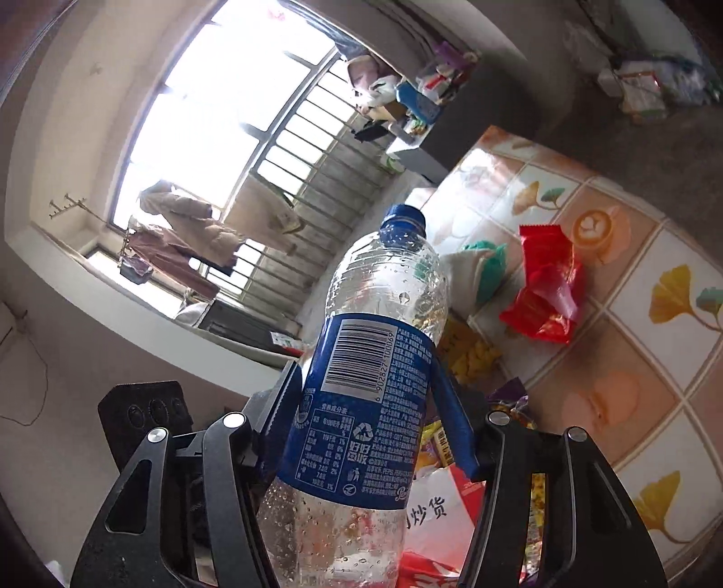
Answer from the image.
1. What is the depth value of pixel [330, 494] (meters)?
0.072 meters.
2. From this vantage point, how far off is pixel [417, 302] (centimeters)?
11.8 centimeters.
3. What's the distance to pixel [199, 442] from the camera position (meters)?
0.066 meters.
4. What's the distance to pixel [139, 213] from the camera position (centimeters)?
161.9 centimeters.
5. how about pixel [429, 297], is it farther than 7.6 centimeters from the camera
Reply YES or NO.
YES.
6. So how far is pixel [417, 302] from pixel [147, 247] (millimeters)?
2290 millimeters.
